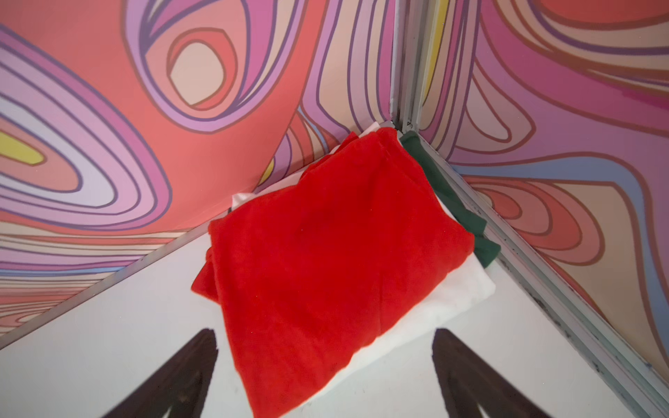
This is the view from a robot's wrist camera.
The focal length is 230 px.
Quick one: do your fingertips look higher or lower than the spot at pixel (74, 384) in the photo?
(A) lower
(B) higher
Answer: B
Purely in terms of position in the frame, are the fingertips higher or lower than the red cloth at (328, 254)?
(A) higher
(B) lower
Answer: B
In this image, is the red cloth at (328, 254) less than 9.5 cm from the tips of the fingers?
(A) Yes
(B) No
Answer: B
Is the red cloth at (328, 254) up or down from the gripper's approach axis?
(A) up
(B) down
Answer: B
